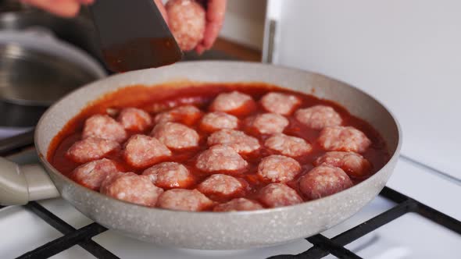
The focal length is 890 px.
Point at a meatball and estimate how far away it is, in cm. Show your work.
Position in the image: (133, 189)
Endpoints: (105, 185), (161, 193)
Apparent size = sqrt((161 - 105)^2 + (193 - 185)^2) = 57 px
Real size: about 4.1 cm
Depth = focal length * real size / apparent size = 890 * 4.1 / 57 = 64.0 cm
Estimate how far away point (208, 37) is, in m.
0.788
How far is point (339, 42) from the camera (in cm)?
84.7
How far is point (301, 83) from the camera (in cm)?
83.5
